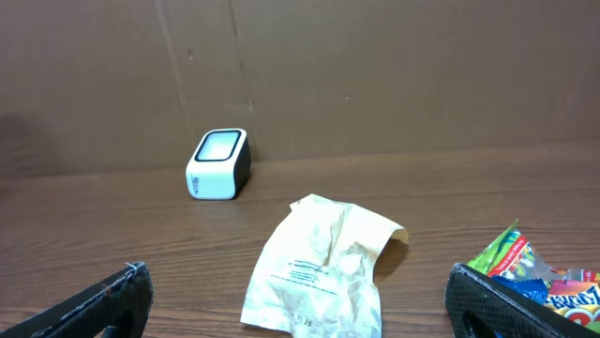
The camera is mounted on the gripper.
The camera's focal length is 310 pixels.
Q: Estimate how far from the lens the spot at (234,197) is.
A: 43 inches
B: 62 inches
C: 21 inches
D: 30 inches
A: C: 21 inches
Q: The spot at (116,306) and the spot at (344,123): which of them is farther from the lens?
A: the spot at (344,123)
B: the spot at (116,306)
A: A: the spot at (344,123)
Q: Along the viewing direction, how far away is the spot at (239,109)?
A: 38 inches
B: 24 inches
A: B: 24 inches
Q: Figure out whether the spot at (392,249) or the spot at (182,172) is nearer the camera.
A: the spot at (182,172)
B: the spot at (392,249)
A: B: the spot at (392,249)
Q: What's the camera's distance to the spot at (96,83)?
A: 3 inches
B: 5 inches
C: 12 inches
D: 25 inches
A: D: 25 inches
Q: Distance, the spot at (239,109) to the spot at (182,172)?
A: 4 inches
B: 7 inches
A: B: 7 inches
